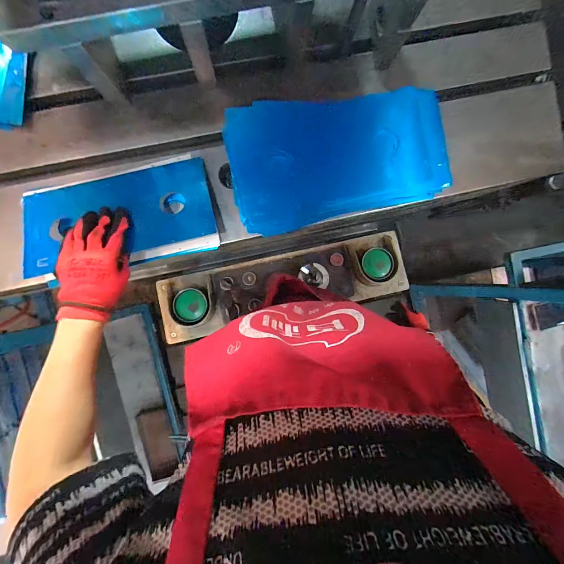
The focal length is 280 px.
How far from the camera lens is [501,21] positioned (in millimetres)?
499

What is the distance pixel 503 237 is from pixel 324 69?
1158 mm

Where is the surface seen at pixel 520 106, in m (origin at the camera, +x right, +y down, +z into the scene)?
(0.452, -0.333, 0.530)

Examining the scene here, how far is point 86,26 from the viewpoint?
0.334 metres

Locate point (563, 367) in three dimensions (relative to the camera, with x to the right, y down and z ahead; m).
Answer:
(0.806, 0.244, 0.802)

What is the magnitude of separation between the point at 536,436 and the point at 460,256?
2.769 ft

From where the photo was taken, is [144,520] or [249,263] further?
[249,263]

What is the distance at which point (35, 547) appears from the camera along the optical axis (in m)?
0.220

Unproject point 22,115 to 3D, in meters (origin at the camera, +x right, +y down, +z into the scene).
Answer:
(-0.422, -0.271, 0.455)

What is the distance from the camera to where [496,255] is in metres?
1.254

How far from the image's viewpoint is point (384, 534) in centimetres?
15.4

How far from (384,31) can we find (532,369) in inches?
35.89

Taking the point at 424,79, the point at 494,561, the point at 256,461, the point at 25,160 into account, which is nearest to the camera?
the point at 494,561

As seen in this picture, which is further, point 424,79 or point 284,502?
point 424,79

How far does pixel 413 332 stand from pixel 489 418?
0.086 meters

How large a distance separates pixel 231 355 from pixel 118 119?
1.539ft

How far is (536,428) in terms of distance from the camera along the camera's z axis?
78.6cm

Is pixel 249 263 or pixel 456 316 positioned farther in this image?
pixel 456 316

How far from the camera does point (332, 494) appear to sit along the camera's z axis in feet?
0.572

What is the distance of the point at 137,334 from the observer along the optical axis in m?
1.217

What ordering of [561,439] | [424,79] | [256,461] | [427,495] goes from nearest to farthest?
[427,495], [256,461], [424,79], [561,439]

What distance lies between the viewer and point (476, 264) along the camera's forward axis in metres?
1.319

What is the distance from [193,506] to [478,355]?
1316mm
